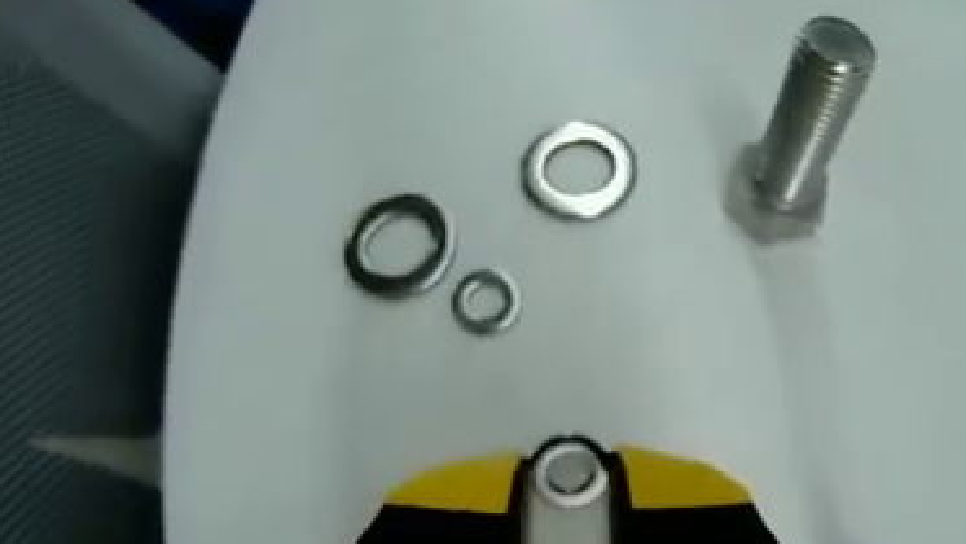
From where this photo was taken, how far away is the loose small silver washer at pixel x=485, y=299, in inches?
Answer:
6.1 inches
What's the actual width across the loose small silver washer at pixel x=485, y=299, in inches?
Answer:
0.8 inches
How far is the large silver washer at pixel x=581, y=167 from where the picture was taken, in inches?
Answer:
6.9 inches
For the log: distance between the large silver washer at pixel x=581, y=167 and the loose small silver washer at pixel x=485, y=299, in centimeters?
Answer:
5.3 centimeters
